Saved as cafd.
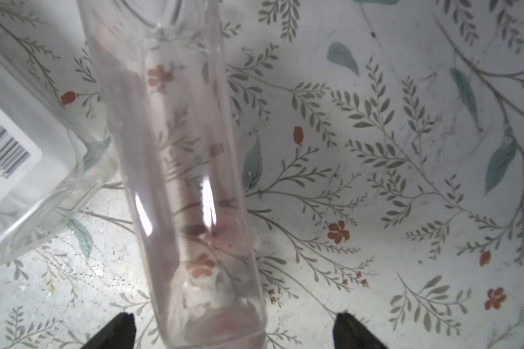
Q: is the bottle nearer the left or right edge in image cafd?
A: left
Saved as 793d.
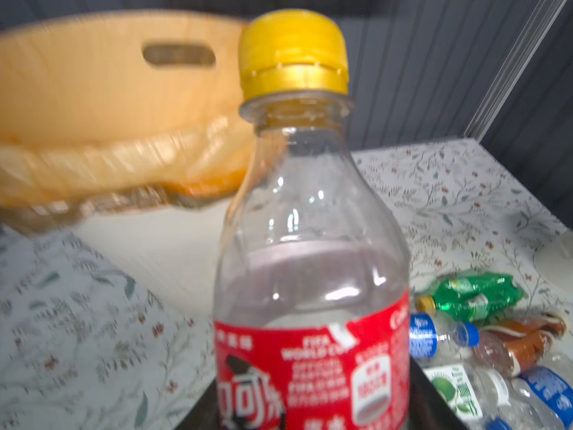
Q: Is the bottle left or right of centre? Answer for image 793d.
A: right
